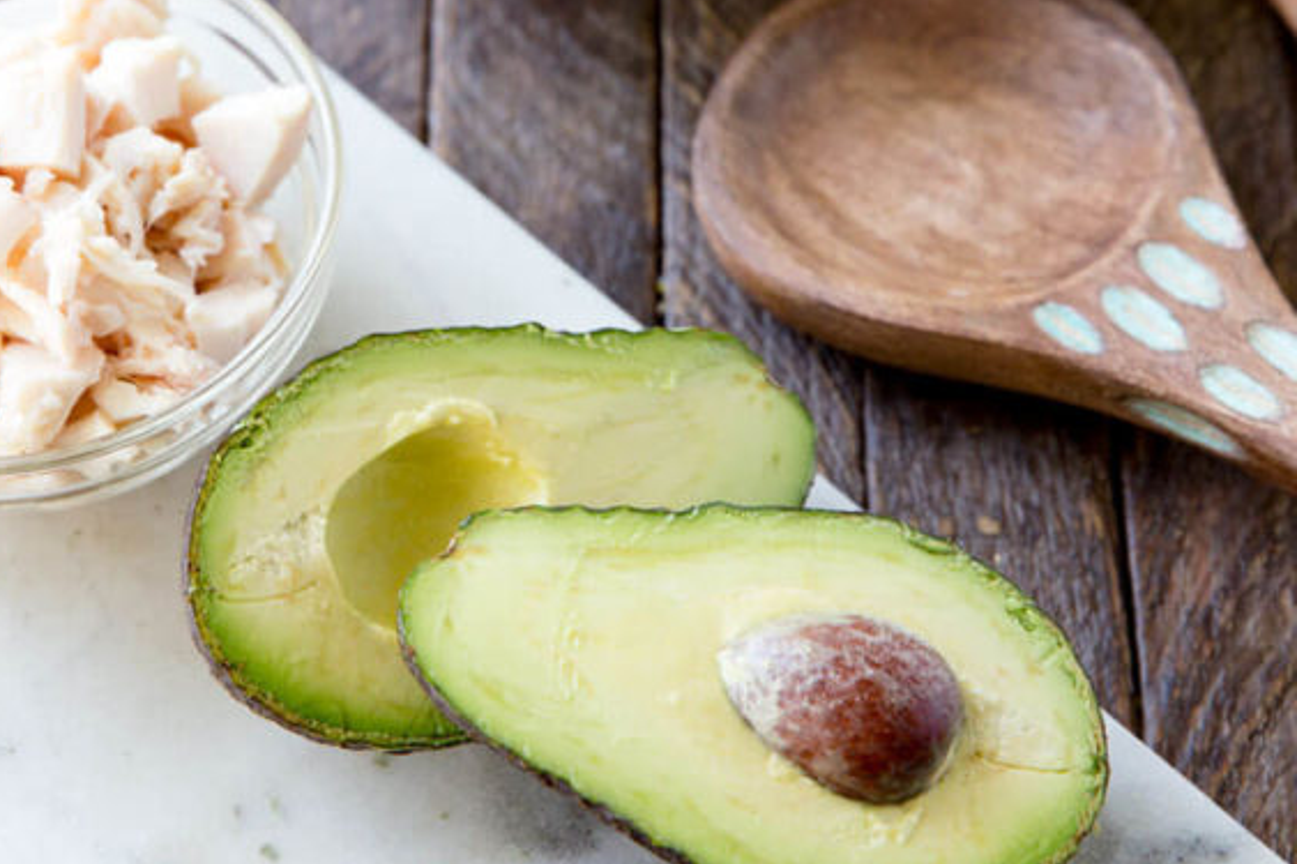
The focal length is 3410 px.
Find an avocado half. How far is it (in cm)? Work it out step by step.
Pixel: (696, 761)
Edges: (408, 593), (1097, 805)
Apparent size = sqrt((1097 - 408)^2 + (805 - 593)^2) = 721 px
Physical size: about 11.0 cm
Distance from the camera = focal length * physical size / apparent size = 3410 * 11.0 / 721 = 52.0 cm
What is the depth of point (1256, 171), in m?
0.639
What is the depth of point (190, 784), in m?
0.560
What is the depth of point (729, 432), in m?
0.551
